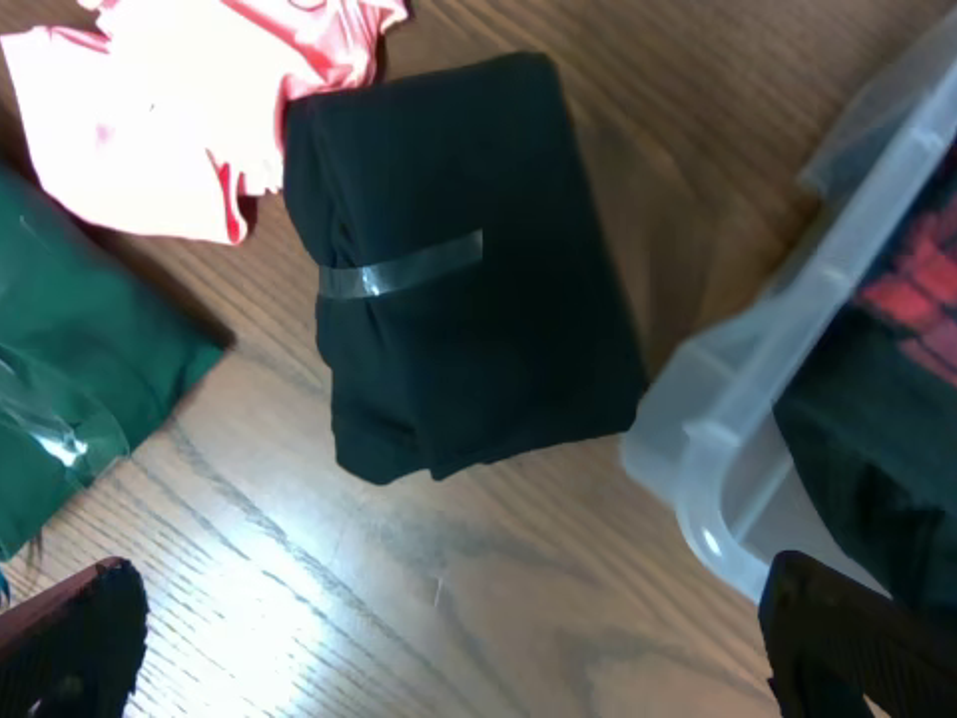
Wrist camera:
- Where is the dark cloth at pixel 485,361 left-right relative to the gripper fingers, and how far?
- 1.9 cm right
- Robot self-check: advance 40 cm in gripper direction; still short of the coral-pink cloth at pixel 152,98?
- No
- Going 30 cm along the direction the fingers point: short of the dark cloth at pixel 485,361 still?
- No
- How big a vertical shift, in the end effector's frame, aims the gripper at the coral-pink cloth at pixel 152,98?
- 5.1 cm up
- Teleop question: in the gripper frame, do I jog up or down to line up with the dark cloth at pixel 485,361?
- Down
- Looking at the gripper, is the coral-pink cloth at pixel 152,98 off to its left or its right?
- Left
